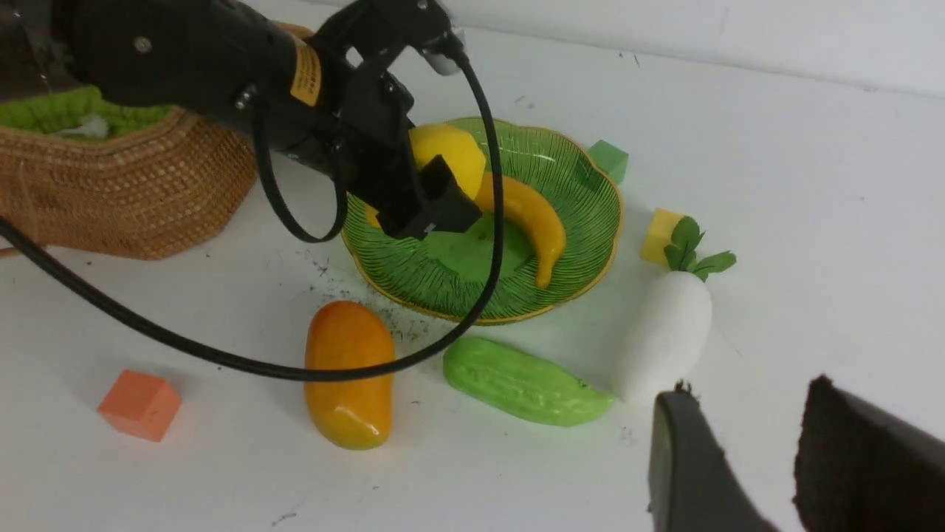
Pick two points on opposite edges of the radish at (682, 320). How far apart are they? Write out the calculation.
Actual size ≈ 5.3 cm
Edges: (642, 303), (708, 331)
Size in the image = √((708 - 642)² + (331 - 303)²) = 72 px
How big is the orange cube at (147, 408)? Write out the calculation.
Actual size ≈ 4.6 cm
Edges: (111, 388), (170, 421)
Size in the image = √((170 - 111)² + (421 - 388)²) = 68 px
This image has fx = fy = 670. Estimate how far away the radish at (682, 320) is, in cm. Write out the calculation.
Depth = focal length × actual size / size in the image = 670 × 5.3 / 72 = 49.3 cm
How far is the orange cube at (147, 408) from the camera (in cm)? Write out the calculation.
Depth = focal length × actual size / size in the image = 670 × 4.6 / 68 = 45.3 cm
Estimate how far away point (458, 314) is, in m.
0.558
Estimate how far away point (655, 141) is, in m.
0.706
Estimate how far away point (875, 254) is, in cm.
61.1
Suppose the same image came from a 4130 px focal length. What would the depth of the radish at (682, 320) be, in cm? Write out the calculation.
Depth = focal length × actual size / size in the image = 4130 × 5.3 / 72 = 304.0 cm
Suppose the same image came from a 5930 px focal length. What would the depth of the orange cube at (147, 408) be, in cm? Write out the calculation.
Depth = focal length × actual size / size in the image = 5930 × 4.6 / 68 = 401.1 cm
